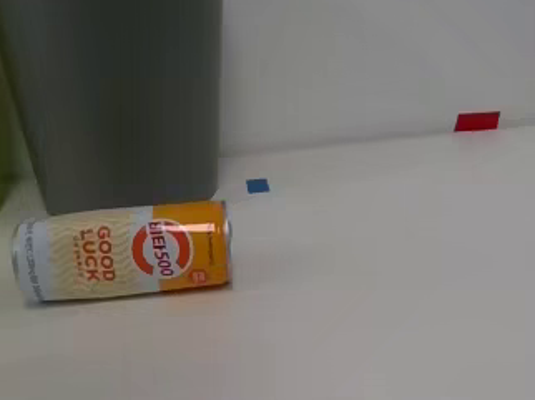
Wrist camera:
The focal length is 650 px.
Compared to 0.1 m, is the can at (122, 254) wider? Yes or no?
No
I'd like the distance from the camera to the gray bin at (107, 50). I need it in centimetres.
Estimated at 45.8 cm.
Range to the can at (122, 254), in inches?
The depth is 15.4 in.
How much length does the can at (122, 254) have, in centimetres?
around 13.2 cm
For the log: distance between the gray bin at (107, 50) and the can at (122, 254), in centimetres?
Approximately 16.3 cm.
